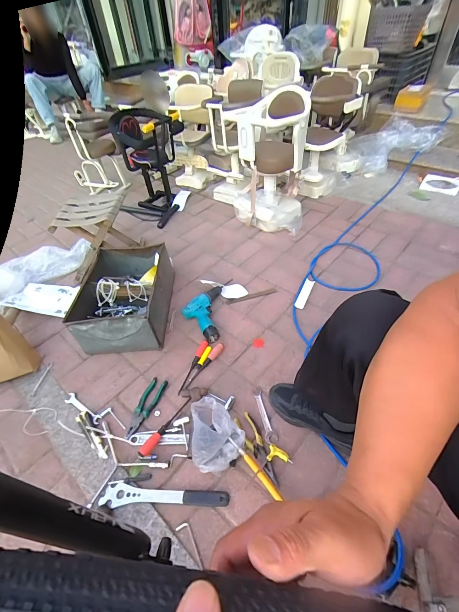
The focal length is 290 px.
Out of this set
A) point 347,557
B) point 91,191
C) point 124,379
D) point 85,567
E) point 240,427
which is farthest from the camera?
point 91,191

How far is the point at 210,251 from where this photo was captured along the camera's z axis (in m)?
1.334

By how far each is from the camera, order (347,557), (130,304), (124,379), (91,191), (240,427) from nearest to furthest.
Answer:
(347,557), (240,427), (124,379), (130,304), (91,191)

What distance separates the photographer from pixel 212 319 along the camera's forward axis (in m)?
1.045

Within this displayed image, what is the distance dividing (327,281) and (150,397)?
0.789 metres

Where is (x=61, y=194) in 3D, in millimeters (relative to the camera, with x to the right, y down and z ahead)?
(-1102, -732, 1903)

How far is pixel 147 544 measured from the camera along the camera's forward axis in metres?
0.380

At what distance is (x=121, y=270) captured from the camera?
1217 millimetres

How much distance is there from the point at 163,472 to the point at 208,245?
0.941 m

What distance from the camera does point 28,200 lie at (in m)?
1.888

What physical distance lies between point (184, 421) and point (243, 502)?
0.247 m

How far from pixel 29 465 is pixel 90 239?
822 mm

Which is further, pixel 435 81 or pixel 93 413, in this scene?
pixel 435 81

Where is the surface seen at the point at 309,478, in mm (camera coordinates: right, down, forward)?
(192, 416, 701)

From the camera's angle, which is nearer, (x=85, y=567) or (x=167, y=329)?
(x=85, y=567)

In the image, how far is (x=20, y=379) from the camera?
3.121ft

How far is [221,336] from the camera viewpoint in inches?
39.31

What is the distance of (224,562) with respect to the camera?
0.217m

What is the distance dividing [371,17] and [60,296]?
7.443 feet

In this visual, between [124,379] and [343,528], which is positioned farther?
[124,379]

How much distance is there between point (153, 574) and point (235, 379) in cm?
74.5

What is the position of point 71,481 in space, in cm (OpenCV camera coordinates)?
(-40.0, 44.4, 73.4)

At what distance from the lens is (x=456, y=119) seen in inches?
64.21
